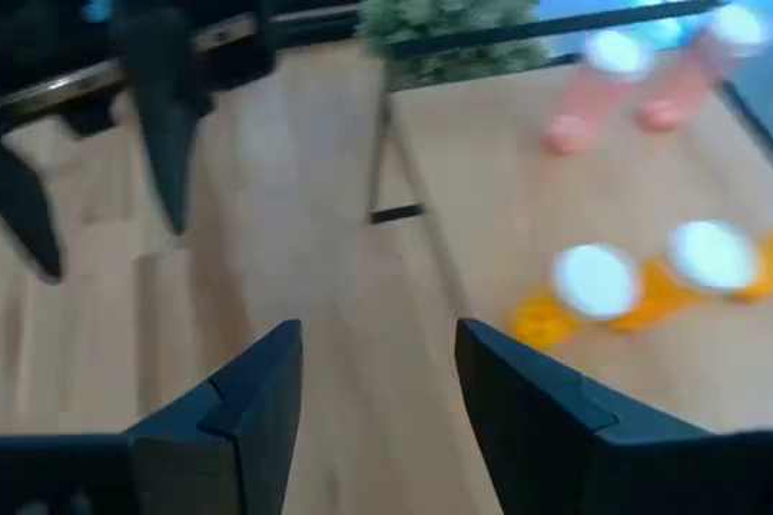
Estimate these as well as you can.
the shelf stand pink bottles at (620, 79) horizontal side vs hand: right
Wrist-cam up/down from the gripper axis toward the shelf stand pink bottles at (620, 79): up
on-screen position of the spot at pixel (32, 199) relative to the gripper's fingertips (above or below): above
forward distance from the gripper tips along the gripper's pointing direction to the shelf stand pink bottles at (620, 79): 123 mm
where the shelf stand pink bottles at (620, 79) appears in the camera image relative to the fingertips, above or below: above
